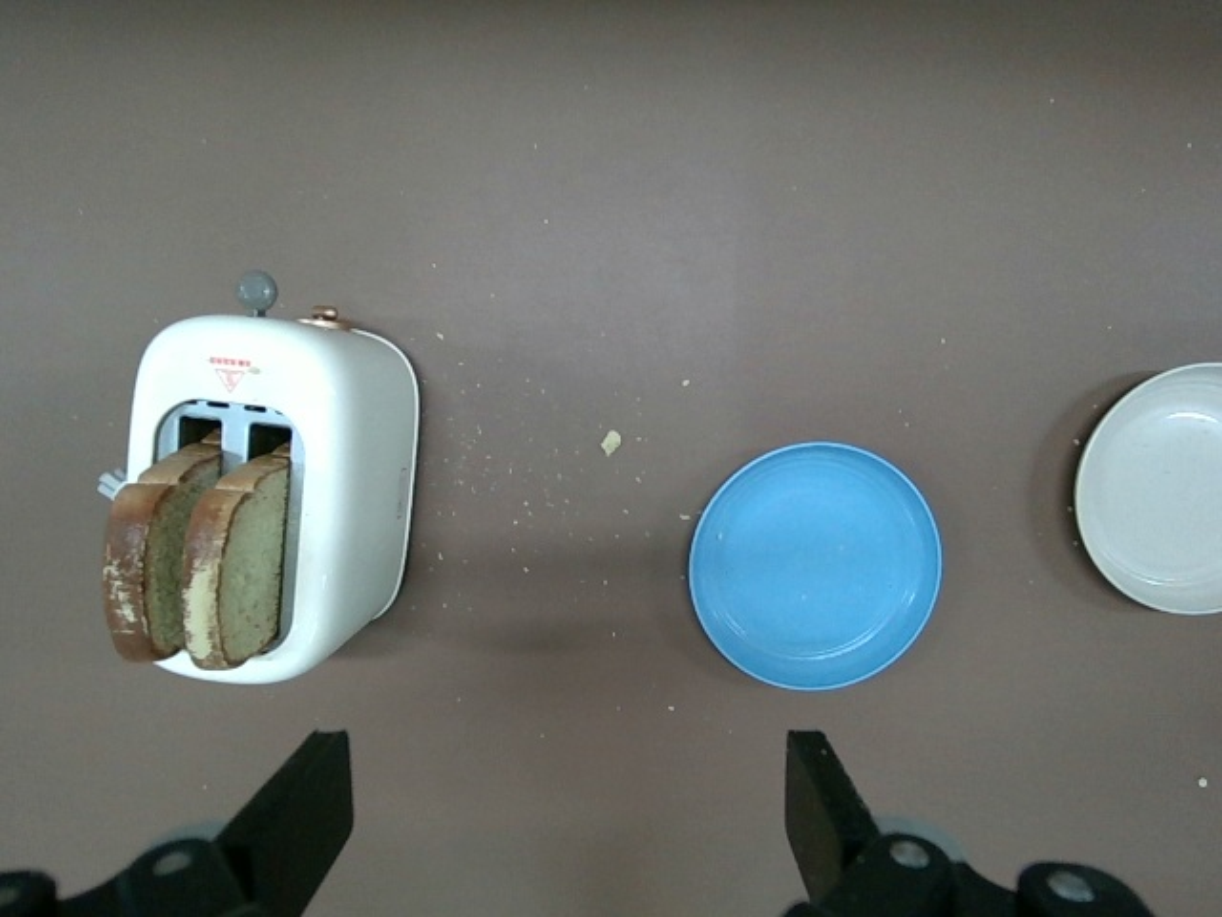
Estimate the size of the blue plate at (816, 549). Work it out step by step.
Actual size ≈ 19.7 cm
Edges: (690, 566), (940, 566)
Size in pixels = 940 - 690 = 250 px
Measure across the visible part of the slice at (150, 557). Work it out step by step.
Actual size ≈ 10.9 cm
Edges: (129, 657), (173, 454)
Size in pixels = √((173 - 129)² + (657 - 454)²) = 208 px
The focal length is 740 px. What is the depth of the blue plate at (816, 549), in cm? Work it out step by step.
Depth = focal length · actual size / size in pixels = 740 · 19.7 / 250 = 58.3 cm
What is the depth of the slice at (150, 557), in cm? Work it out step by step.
Depth = focal length · actual size / size in pixels = 740 · 10.9 / 208 = 38.8 cm
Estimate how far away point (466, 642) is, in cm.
61.0
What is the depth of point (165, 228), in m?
0.574
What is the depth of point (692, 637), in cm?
60.9
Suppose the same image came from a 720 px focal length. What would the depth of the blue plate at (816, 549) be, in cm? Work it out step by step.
Depth = focal length · actual size / size in pixels = 720 · 19.7 / 250 = 56.7 cm
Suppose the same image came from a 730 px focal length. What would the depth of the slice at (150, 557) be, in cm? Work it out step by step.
Depth = focal length · actual size / size in pixels = 730 · 10.9 / 208 = 38.3 cm
